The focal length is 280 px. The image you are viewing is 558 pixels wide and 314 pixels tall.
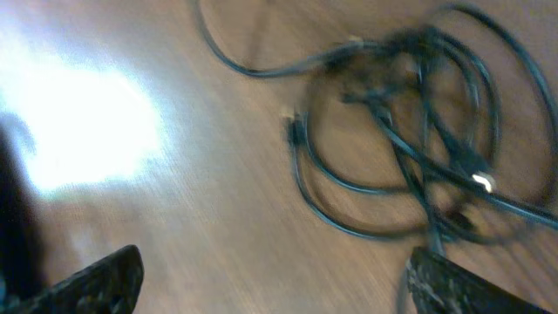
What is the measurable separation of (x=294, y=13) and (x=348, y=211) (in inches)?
7.72

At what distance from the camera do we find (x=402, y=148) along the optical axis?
223 mm

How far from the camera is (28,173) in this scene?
0.933 ft

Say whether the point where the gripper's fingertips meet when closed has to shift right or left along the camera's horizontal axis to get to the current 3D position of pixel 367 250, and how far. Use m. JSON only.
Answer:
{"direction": "right", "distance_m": 0.069}

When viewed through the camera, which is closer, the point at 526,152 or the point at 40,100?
the point at 526,152

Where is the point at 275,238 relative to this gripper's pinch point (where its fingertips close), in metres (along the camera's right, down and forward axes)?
(0.000, 0.031, 0.132)

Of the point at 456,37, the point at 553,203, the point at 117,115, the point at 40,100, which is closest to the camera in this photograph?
the point at 553,203

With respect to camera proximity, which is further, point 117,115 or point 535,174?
point 117,115

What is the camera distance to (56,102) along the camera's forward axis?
0.301m

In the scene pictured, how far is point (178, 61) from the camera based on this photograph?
11.28 inches

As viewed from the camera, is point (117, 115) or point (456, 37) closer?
point (456, 37)

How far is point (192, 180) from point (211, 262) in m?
0.072

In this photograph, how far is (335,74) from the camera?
0.832ft

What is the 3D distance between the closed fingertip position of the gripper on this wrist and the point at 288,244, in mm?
134

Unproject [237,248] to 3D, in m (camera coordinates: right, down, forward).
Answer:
(-0.032, 0.074, 0.230)

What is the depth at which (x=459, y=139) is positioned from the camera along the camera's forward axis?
8.74 inches

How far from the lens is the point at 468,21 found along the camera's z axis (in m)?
0.246

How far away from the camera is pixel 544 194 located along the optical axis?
0.202 meters

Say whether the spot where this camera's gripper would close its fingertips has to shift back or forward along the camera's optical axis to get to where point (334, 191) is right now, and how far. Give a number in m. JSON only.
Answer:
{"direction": "forward", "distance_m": 0.133}

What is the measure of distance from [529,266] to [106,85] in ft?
1.300

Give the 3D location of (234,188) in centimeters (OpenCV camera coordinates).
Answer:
(-3.6, 2.8, 24.3)

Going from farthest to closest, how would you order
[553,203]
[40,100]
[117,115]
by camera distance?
[40,100]
[117,115]
[553,203]

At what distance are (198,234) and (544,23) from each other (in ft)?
1.111

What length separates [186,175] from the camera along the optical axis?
25.3cm

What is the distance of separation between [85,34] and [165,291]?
29.3 centimetres

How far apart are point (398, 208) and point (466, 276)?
0.507 ft

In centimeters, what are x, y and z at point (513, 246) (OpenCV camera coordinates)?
(16.8, 6.3, 19.8)
